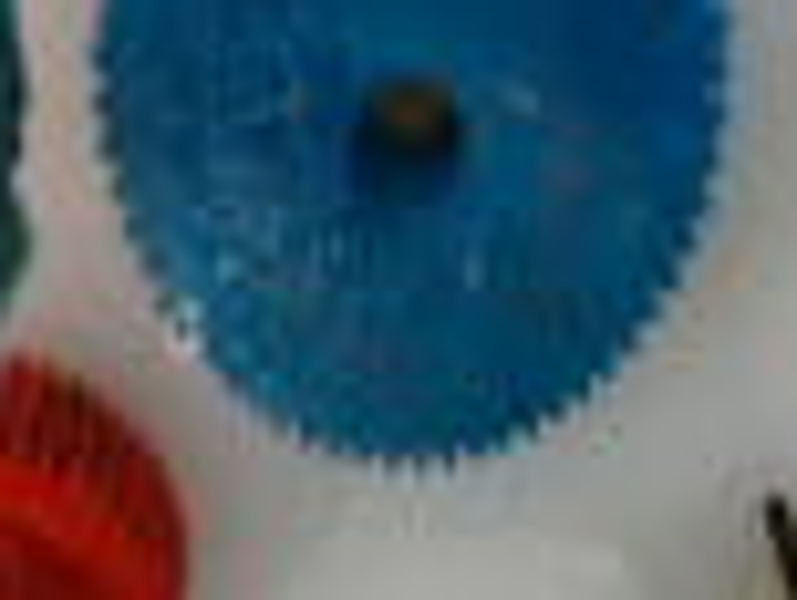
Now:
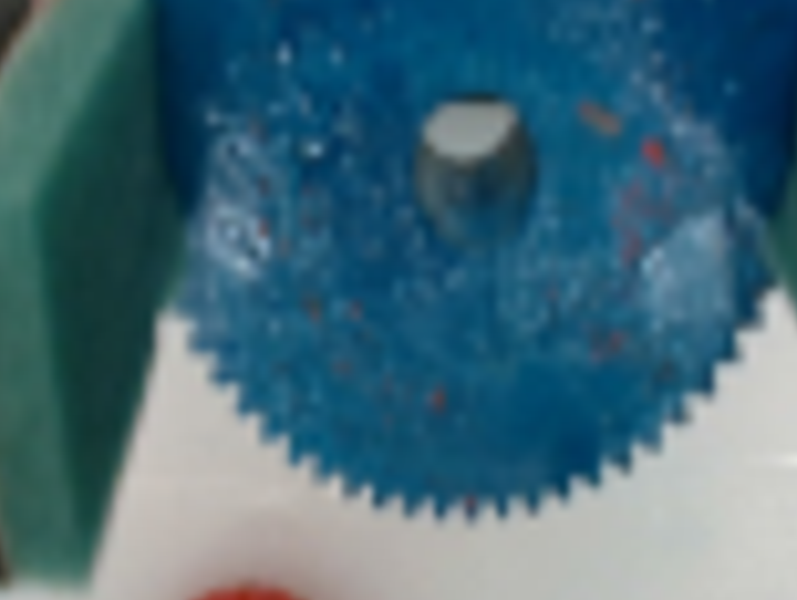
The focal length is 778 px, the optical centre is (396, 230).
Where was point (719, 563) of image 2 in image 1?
out of view
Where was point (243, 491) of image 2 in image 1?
hidden
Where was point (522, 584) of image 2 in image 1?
out of view
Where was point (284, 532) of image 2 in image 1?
hidden
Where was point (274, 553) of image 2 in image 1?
out of view
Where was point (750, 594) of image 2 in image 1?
out of view
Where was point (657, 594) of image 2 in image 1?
out of view
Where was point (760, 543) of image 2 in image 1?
out of view
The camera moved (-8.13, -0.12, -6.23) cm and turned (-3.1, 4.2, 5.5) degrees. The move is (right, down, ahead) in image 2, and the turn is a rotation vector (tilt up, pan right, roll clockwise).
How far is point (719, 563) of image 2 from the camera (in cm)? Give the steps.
In image 1: out of view, so can't triangulate
Depth by eye ≈ 42.6 cm
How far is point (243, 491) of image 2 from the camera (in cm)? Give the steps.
In image 1: hidden, so can't triangulate
Depth by eye ≈ 41.8 cm
